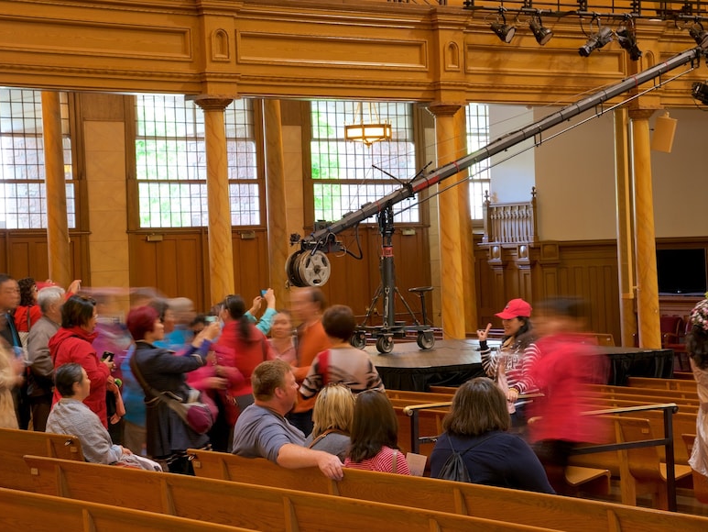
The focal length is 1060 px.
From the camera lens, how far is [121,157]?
1774cm

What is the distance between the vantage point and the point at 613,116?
1694 cm

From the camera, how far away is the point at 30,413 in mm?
7773

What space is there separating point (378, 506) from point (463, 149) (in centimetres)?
1017

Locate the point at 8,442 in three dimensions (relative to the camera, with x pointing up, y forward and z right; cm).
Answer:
(-95, 576, -186)

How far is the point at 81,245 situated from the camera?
17.3 m

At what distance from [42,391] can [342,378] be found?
9.11 ft

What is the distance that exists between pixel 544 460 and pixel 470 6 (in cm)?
918

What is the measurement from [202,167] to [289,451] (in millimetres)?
14779

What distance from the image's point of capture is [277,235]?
15938 millimetres

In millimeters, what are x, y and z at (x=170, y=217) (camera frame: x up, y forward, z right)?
(827, 18299, -3150)

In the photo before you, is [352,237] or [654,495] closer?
[654,495]

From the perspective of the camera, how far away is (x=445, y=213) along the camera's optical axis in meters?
13.2

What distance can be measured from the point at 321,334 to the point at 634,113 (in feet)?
30.6

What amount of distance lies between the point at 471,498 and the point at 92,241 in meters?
14.2

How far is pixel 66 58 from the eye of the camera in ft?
37.1

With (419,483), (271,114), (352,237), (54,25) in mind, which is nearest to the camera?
(419,483)

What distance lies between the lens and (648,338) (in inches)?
553

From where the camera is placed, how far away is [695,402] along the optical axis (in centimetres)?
820

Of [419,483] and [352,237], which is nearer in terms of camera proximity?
[419,483]

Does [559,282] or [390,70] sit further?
[559,282]

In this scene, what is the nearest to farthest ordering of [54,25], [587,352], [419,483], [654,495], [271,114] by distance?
[419,483] < [587,352] < [654,495] < [54,25] < [271,114]

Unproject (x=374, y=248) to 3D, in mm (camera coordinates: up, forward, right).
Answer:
(336, 19903, 380)
